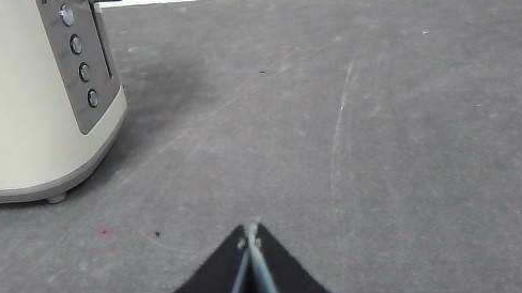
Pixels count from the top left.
(1) How far ahead along the tool axis is the button at (76, 45) from the TCP, in metres?
Solution: 0.234 meters
(2) What left-right and up-down translation of the end effector aligns it with the button at (76, 45), leaving depth alone, in metres?
Solution: 0.121 meters left, then 0.014 meters up
